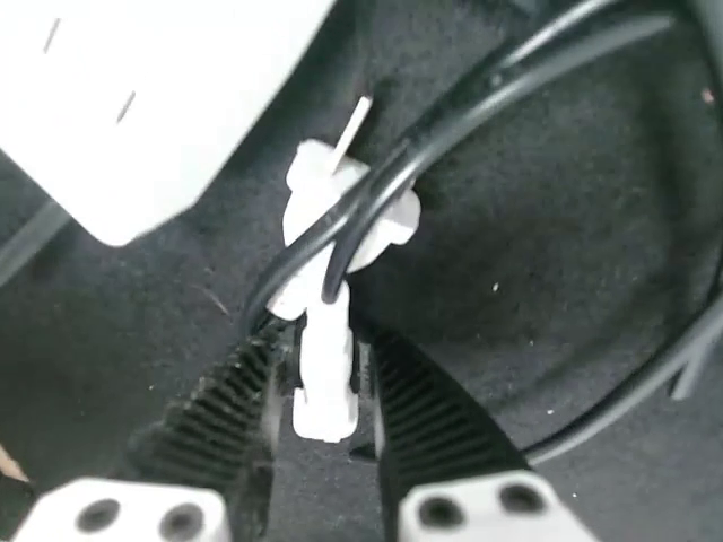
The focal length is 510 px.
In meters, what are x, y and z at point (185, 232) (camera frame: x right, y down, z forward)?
(-0.034, -0.006, 0.103)

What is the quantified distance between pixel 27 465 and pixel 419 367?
13.4cm

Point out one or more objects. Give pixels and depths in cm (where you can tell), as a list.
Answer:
- white socket block (137,102): 6.7 cm
- white two-prong plug (329,340): 11.0 cm
- black cable (475,107)

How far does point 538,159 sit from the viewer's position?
9.2cm

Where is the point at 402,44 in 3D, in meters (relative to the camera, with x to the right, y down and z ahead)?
(0.008, -0.034, 0.081)

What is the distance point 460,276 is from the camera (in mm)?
110

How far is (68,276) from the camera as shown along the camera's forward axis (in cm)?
11.0

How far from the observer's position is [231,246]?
0.344ft

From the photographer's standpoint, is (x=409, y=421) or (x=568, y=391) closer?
(x=409, y=421)

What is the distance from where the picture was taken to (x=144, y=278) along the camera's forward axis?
110 mm

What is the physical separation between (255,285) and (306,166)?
0.105 feet

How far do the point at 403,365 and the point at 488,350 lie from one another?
0.03m

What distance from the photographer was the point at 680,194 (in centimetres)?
9.7

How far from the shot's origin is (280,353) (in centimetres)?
11.4

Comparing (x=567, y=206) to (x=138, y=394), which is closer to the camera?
(x=567, y=206)

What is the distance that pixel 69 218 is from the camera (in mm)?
100

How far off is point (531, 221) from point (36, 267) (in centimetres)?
10.2

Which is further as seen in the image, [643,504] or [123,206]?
[643,504]
